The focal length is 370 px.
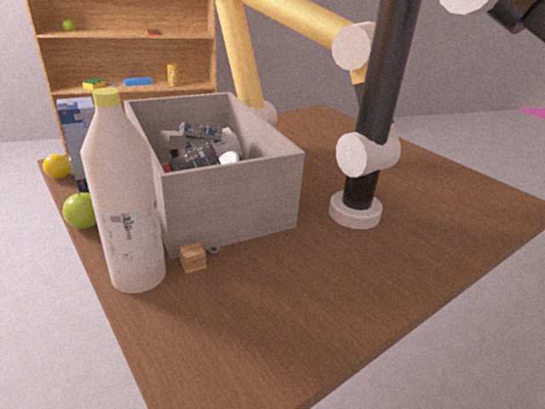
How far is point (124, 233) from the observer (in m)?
0.534

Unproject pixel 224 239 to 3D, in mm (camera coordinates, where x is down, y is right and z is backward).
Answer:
(65, -91, -703)

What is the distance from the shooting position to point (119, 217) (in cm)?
51.8

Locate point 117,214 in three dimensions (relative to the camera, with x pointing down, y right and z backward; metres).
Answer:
(0.014, -0.213, -0.515)

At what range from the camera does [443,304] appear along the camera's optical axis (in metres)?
0.643

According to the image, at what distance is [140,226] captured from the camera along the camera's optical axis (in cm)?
53.8

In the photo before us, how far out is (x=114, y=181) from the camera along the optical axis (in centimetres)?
48.7

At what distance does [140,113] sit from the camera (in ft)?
2.892

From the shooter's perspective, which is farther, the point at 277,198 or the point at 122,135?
the point at 277,198

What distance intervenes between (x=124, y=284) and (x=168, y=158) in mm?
457

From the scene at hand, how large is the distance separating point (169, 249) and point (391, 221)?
469mm

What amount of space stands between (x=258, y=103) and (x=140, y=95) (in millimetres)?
1613

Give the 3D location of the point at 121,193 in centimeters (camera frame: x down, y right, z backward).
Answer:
(-1.4, -20.2, -49.9)

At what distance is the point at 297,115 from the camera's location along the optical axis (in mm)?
1341

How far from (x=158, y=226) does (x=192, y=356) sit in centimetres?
20.0

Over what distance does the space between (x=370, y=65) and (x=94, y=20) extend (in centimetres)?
196.7

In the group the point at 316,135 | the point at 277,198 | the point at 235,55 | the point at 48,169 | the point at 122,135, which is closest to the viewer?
the point at 122,135

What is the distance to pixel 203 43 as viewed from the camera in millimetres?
2279

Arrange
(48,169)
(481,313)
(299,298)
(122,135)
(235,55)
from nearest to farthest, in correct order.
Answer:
(122,135)
(299,298)
(48,169)
(235,55)
(481,313)

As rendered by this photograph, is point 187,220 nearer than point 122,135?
No

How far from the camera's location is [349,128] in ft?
4.155

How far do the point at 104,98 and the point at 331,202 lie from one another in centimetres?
49.8

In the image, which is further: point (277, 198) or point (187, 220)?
point (277, 198)
